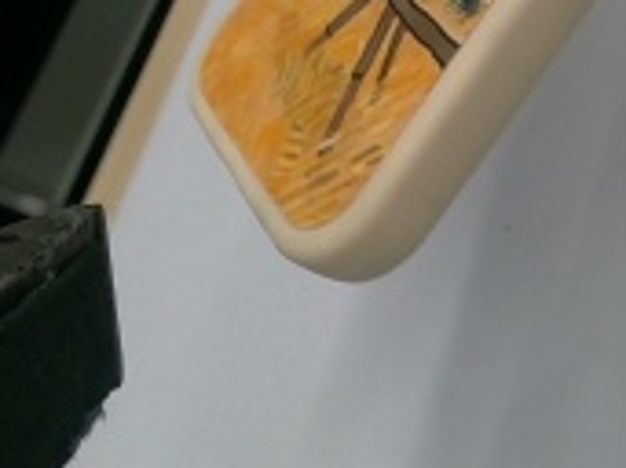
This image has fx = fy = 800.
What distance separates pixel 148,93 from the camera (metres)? roughly 0.479 m
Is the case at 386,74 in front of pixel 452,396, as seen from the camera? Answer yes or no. yes
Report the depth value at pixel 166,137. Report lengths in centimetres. roughly 40.1 cm
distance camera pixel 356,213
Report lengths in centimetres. roughly 10.6 cm
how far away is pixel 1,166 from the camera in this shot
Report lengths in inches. roughly 65.3 in
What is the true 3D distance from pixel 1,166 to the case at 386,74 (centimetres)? roughly 166.9 cm
